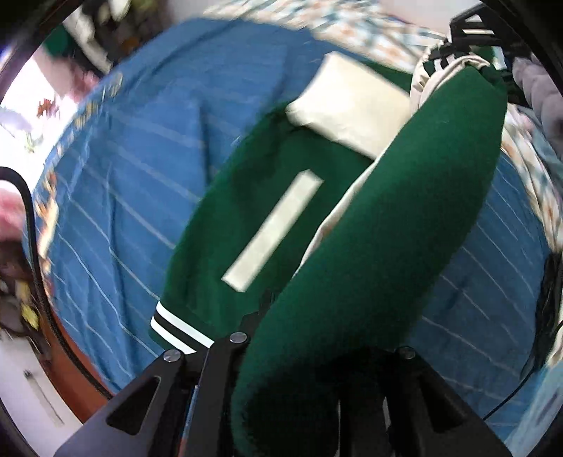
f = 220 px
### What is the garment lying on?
A blue patterned bedsheet

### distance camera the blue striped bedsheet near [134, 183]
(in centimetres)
I'd say 23.9 cm.

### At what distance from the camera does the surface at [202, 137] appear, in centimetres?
It's 25.3 cm away.

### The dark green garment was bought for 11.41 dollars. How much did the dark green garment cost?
The dark green garment cost 11.41 dollars.

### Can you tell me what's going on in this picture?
A gripper is over a dark green garment with white details, part of it bunched up close to the camera, on a blue patterned sheet.

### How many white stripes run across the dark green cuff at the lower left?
Two

